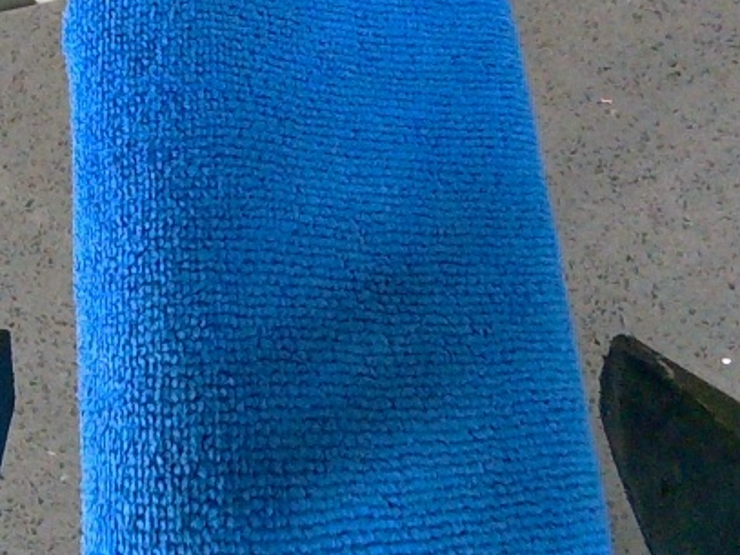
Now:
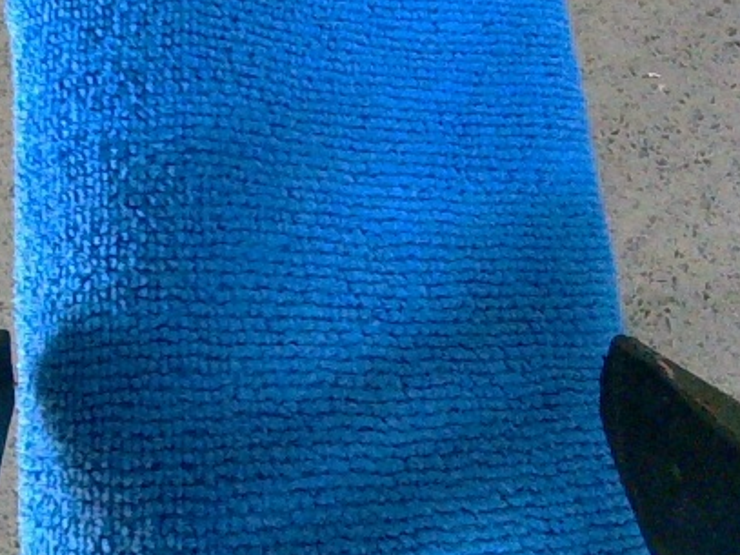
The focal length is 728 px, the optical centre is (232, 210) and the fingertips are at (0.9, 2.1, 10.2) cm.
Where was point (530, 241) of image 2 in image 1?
[490, 230]
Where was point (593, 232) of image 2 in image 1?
[541, 224]
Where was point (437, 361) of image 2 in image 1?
[416, 324]
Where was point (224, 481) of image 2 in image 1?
[251, 410]
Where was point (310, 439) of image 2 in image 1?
[317, 380]
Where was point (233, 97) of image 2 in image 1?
[252, 113]
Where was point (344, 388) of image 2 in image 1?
[343, 343]
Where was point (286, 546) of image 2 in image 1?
[300, 461]
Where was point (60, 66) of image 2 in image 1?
[114, 88]
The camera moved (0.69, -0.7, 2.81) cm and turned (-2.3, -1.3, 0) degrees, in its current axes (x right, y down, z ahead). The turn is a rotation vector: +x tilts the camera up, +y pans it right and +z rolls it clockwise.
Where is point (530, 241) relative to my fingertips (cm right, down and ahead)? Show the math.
In image 1: (490, 230)
Lens distortion: small
Corrected for the turn = (490, 230) rotated by (2.3, 1.3, 0) degrees = (509, 201)
Disparity in y = 201 − 241 = -40 px
Pixels from centre = 201 − 210 = -9 px
Depth = (focal length × move down − pixels from centre × move ahead) ÷ disparity = (728 × (-0.7) − (-9) × 2.81) ÷ (-40) = (-509.6 − (-25.29)) ÷ (-40) = -484.31 ÷ (-40) = 12.1 cm
Right of the camera = (x − centre x) × depth ÷ focal length = (530 − 232) × 12.1 ÷ 728 = 5.0 cm
Down from the camera = (y − centre y) × depth ÷ focal length = (241 − 210) × 12.1 ÷ 728 = 0.5 cm
Offset = (right, down, depth) − fingertips = (5.0, 0.5, 12.1) − (0.9, 2.1, 10.2) = (4.1, -1.6, 1.9) cm
If I closed now, would that point be between the fingertips? no
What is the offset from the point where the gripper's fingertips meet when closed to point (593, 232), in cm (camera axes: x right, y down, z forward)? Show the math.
In image 1: (541, 224)
Lens distortion: small
Corrected for the turn = (541, 224) rotated by (2.3, 1.3, 0) degrees = (561, 195)
Disparity in y = 195 − 232 = -37 px
Pixels from centre = 195 − 210 = -15 px
Depth = (focal length × move down − pixels from centre × move ahead) ÷ disparity = (728 × (-0.7) − (-15) × 2.81) ÷ (-37) = (-509.6 − (-42.15)) ÷ (-37) = -467.45 ÷ (-37) = 12.6 cm
Right of the camera = (x − centre x) × depth ÷ focal length = (593 − 232) × 12.6 ÷ 728 = 6.2 cm
Down from the camera = (y − centre y) × depth ÷ focal length = (232 − 210) × 12.6 ÷ 728 = 0.4 cm
Offset = (right, down, depth) − fingertips = (6.2, 0.4, 12.6) − (0.9, 2.1, 10.2) = (5.3, -1.7, 2.4) cm
If I closed now, would that point be between the fingertips? no
